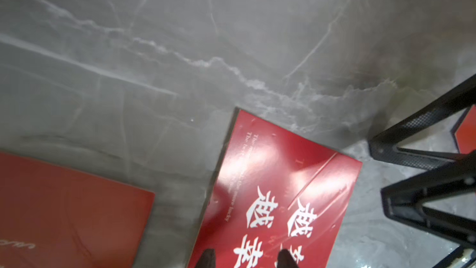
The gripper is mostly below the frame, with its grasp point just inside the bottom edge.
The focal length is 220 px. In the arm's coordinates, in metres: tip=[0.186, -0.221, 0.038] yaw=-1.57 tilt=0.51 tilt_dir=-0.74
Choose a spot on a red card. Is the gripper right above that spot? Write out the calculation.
Red card: pixel (283, 186)
Spot straight below the gripper: (226, 231)
Error right in the image ≈ 0.036 m
Error up in the image ≈ 0.021 m
Image right, in the arm's axes = (cos(yaw), sin(yaw)) = (cos(-1.57), sin(-1.57)) = (0.001, -1.000)
Image up, in the arm's axes = (-sin(yaw), cos(yaw)) = (1.000, 0.001)
Move = error right × image right + error up × image up = 0.036 × (0.001, -1.000) + 0.021 × (1.000, 0.001) = (0.021, -0.036) m
New position = tip + move = (0.186, -0.221) + (0.021, -0.036) = (0.207, -0.257) m
Length of the move = √(0.021² + (-0.036)²) = 0.042 m
Lined up (within 0.02 m)? 0.042 ≥ 0.02, so no
